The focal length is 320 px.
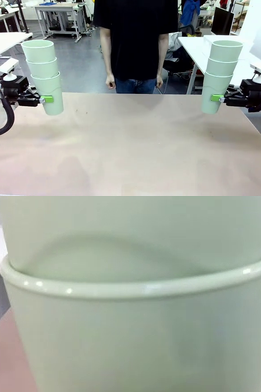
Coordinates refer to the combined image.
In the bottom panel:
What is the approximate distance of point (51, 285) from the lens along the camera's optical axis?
6.2 centimetres

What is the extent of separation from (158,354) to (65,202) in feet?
0.111

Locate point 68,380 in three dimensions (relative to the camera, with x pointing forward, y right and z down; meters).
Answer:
(0.072, -0.014, 0.020)

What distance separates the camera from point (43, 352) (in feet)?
0.237

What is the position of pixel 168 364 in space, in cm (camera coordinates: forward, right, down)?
(6.4, 0.8, 1.4)

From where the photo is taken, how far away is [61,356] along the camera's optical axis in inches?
2.71

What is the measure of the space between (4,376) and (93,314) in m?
0.492

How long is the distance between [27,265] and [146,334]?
0.028 metres

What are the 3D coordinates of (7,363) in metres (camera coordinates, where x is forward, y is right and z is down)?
(0.528, -0.214, 0.121)

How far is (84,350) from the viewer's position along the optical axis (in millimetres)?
65

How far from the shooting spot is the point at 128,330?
0.199 feet

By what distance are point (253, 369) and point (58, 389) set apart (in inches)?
1.91

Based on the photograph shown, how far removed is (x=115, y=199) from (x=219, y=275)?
2.4cm

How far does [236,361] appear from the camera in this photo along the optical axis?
0.069 m

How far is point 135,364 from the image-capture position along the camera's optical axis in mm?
64

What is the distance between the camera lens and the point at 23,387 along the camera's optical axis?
1.544 feet

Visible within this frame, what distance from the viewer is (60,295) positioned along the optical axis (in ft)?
0.199
